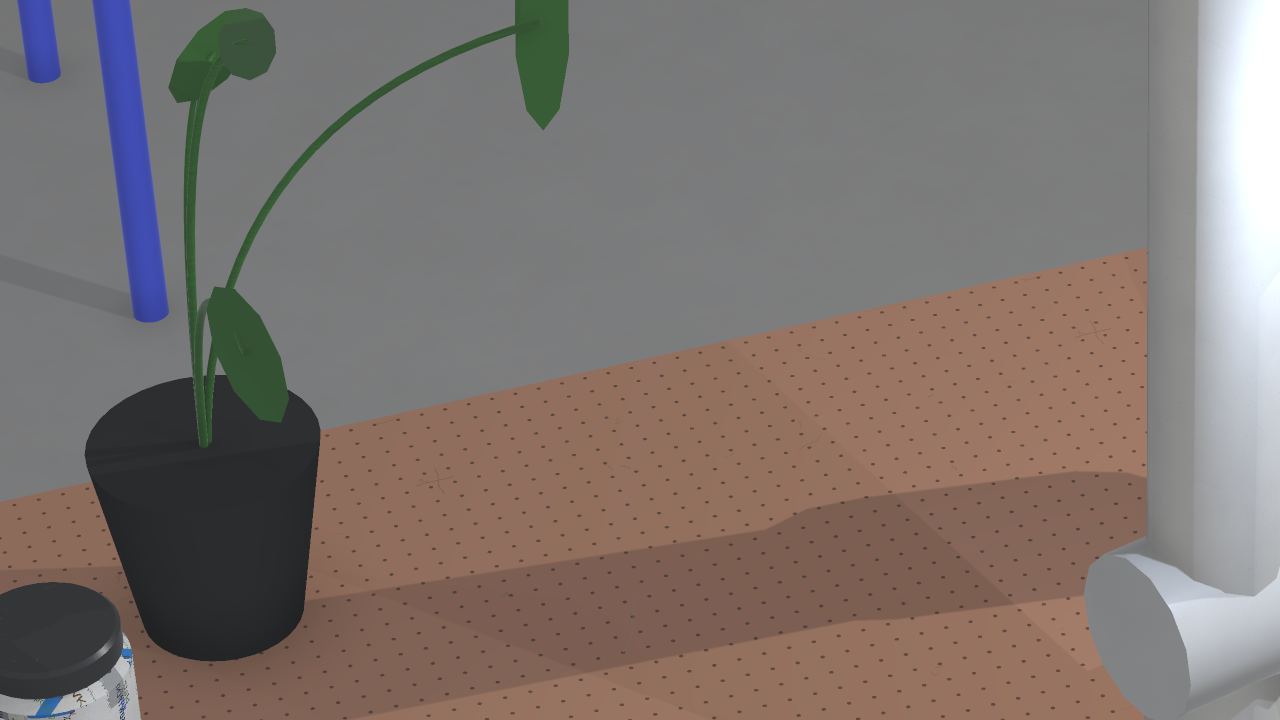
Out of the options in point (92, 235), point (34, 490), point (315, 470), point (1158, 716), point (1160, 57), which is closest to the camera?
point (1160, 57)

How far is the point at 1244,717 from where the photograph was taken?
6.919 ft

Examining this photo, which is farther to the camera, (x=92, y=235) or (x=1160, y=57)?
(x=92, y=235)

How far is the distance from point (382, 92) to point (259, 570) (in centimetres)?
23.5

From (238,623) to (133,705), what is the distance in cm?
11.4

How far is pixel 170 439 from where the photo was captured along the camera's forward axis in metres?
2.318

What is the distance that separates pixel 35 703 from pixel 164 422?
19.4cm

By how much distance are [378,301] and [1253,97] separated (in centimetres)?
191.4

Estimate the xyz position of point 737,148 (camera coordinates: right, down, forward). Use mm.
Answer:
(78, -170, 3950)

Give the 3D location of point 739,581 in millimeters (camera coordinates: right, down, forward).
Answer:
(48, 107, 2371)

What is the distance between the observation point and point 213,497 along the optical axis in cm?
227.8

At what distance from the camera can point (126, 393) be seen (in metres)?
3.709

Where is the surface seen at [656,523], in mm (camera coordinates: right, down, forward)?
(8, 80, 2412)

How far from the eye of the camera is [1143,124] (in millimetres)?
3949

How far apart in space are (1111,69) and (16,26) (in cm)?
92.5

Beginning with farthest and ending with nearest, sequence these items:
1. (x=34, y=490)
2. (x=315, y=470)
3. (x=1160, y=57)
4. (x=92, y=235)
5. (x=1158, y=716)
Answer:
1. (x=92, y=235)
2. (x=34, y=490)
3. (x=315, y=470)
4. (x=1158, y=716)
5. (x=1160, y=57)

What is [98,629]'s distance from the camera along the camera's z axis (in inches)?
86.69

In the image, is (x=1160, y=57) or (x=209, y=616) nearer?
(x=1160, y=57)

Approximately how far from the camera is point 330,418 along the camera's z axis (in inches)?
144.46

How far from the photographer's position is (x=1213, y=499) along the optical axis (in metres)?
2.042

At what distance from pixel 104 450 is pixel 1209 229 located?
599 millimetres

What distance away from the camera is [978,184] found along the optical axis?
3.889 metres
